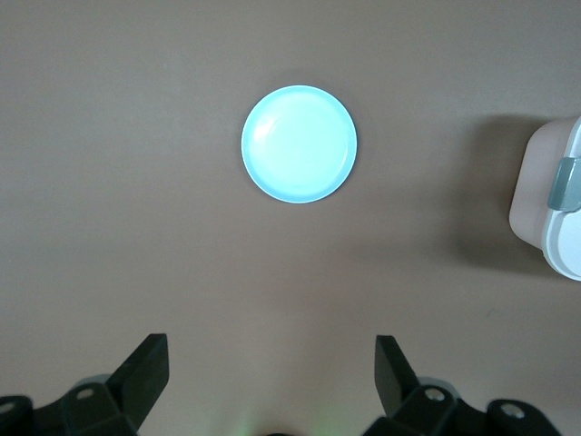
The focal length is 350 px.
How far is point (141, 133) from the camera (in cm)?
59.1
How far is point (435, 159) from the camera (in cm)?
57.9
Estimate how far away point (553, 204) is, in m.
0.437
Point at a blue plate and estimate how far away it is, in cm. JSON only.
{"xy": [300, 136], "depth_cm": 57.2}
